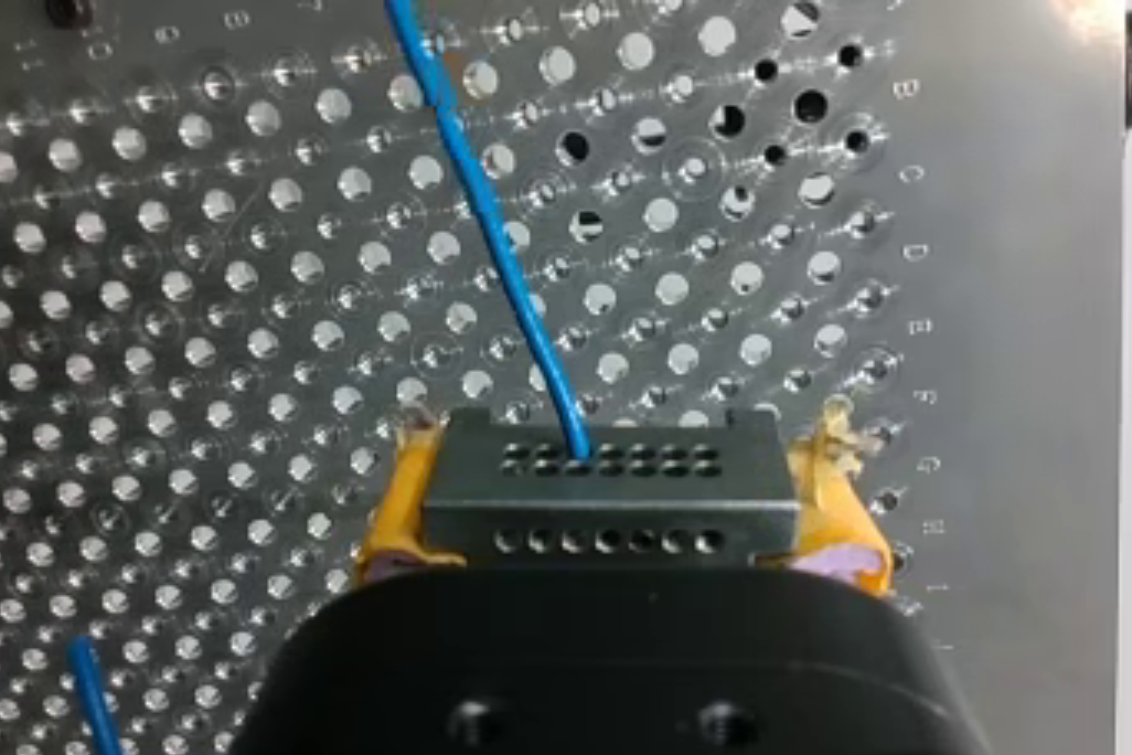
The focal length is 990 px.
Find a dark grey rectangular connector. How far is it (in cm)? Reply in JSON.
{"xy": [680, 498], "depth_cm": 11.3}
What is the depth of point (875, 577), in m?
0.118
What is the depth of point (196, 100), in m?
0.265
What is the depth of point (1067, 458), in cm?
27.2
